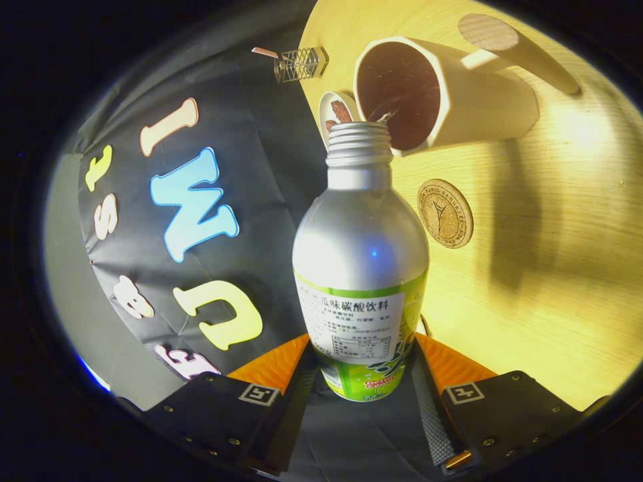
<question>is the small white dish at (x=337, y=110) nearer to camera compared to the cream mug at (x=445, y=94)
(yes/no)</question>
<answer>No</answer>
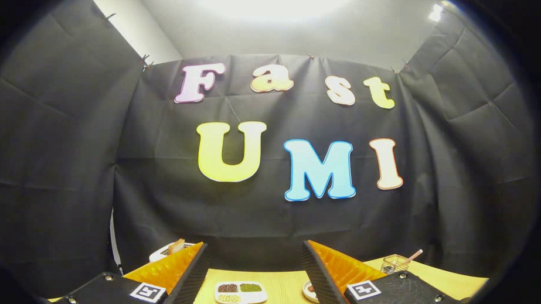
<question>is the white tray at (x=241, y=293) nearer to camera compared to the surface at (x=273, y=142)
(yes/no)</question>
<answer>Yes</answer>
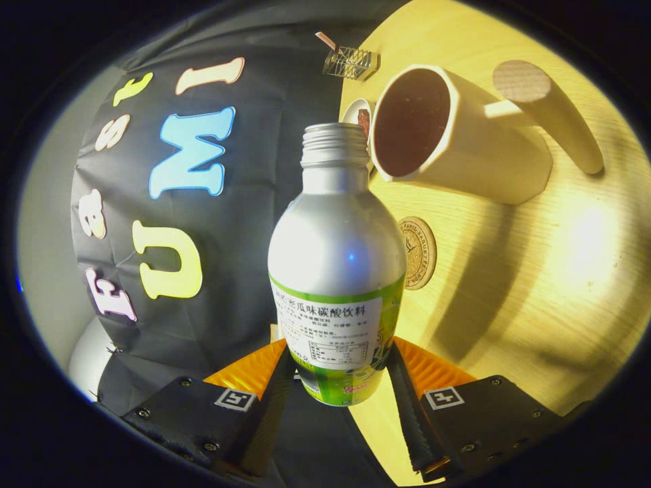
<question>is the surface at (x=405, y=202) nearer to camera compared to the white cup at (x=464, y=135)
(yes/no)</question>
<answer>No</answer>
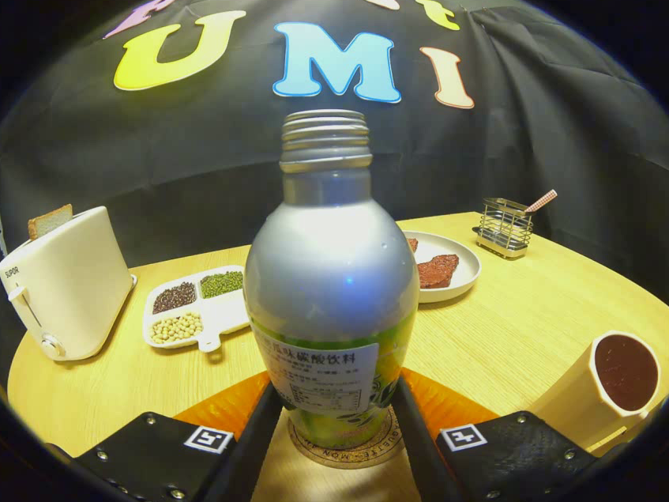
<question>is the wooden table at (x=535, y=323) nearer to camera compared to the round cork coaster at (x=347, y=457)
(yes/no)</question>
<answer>No</answer>
